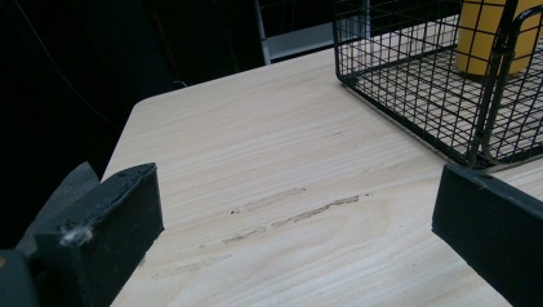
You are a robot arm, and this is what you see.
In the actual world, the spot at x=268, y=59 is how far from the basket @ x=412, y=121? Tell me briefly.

The straight-line distance between the spot at x=268, y=59 and the basket @ x=412, y=121 is 1965 millimetres.

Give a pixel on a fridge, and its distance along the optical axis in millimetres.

No fridge in view, so I can't say.

